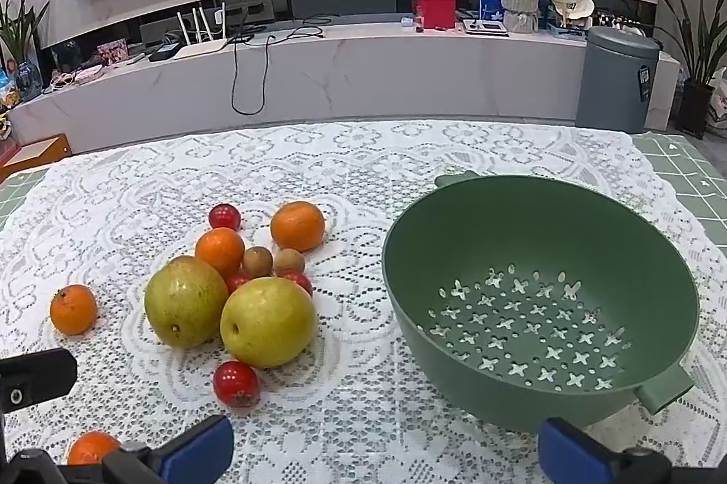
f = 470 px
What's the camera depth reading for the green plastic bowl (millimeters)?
359 millimetres or so.
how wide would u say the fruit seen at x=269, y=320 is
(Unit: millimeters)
The fruit seen at x=269, y=320: about 62 millimetres.
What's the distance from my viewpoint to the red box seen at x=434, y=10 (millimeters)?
It's roughly 1425 millimetres from the lens.
